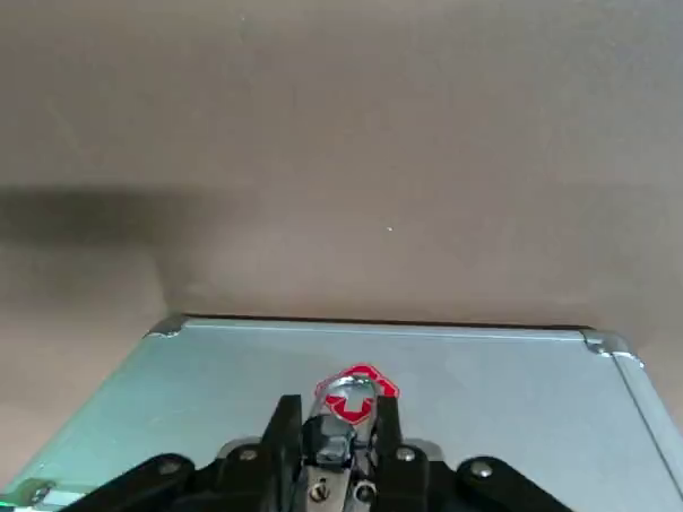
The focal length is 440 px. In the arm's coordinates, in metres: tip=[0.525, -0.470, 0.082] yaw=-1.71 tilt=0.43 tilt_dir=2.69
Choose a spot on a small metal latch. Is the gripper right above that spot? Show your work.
Small metal latch: at (336, 430)
Going straight down, the gripper lands at: (345, 402)
Offset right in the image ≈ 0.002 m
Offset up in the image ≈ 0.009 m (as if seen from straight overhead; perspective puts the point's pixel below the landing spot)
Image right, in the arm's axes = (cos(yaw), sin(yaw)) = (cos(-1.71), sin(-1.71)) = (-0.139, -0.990)
Image up, in the arm's axes = (-sin(yaw), cos(yaw)) = (0.990, -0.139)
Move = offset right × image right + offset up × image up = 0.002 × (-0.139, -0.990) + 0.009 × (0.990, -0.139) = (0.009, -0.003) m
Target = tip + move = (0.525, -0.470) + (0.009, -0.003) = (0.534, -0.473) m
Length of the move = √(0.009² + (-0.003)²) = 0.009 m
Lined up (within 0.02 m)? 0.009 < 0.02, so yes
